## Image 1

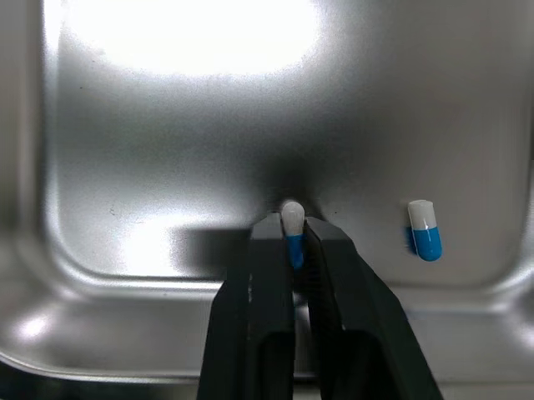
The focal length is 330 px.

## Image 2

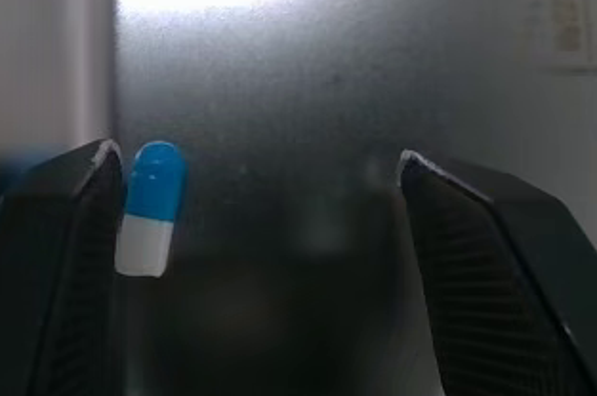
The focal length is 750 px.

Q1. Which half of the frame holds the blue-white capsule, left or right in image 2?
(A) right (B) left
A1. B

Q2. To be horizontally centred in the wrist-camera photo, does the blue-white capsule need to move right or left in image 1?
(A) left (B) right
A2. A

